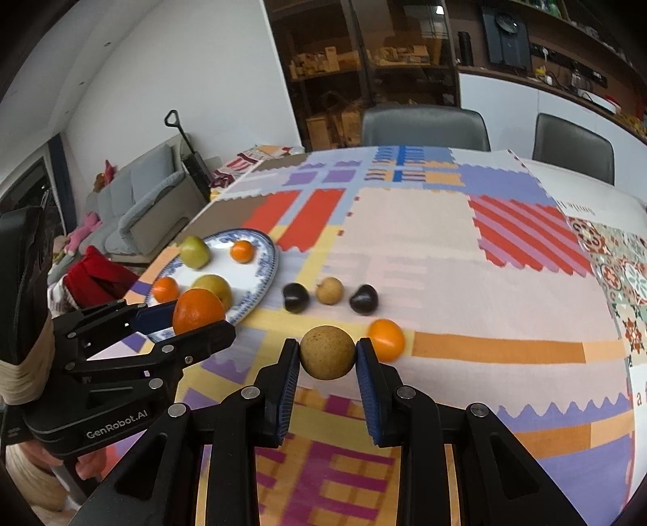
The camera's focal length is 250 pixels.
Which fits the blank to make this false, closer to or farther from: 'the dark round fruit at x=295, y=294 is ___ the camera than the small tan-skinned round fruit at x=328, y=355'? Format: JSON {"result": "closer to"}
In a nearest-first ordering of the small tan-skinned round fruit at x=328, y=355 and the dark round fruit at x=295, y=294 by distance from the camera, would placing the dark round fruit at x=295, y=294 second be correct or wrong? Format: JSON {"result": "correct"}
